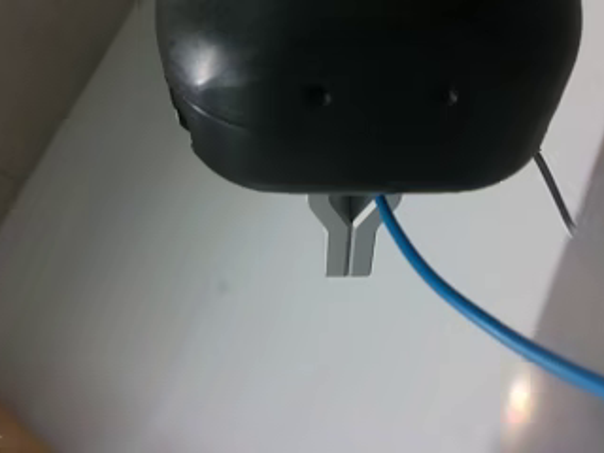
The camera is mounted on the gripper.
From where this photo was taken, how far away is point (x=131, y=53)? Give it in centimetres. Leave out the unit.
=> 218.9
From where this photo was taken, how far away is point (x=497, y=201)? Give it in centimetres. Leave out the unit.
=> 102.9
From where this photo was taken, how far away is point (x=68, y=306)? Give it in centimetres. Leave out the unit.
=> 164.6
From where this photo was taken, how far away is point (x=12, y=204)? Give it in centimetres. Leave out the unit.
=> 210.4
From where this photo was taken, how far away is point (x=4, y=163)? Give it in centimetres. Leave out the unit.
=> 205.6
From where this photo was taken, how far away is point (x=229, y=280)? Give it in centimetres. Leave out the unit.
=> 134.5
